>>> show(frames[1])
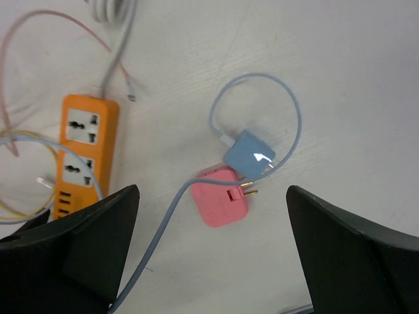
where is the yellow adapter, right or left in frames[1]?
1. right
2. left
2.
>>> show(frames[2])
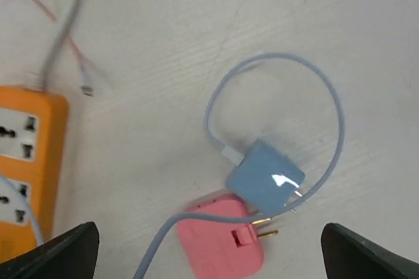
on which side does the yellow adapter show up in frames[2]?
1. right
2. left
2.
